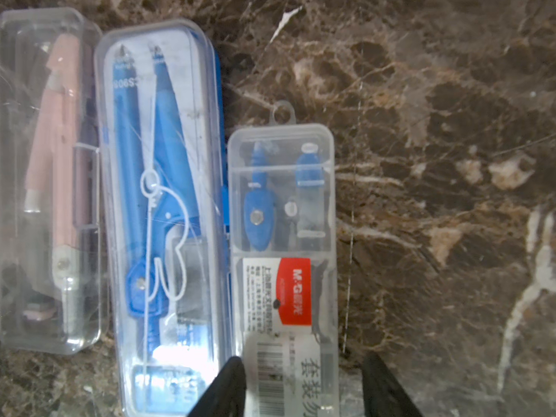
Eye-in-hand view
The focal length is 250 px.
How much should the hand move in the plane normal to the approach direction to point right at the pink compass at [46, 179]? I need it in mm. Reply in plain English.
Move the gripper 118 millimeters left and 54 millimeters up.

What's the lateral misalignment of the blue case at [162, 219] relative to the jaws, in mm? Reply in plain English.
Something like 58 millimeters left.

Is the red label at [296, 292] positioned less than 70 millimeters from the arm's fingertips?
yes

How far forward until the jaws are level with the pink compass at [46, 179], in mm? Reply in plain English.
48 millimeters or so.

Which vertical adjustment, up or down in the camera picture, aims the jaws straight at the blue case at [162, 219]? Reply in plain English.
Go up.

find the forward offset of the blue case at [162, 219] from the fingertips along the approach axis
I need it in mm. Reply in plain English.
30 millimeters from the fingertips.

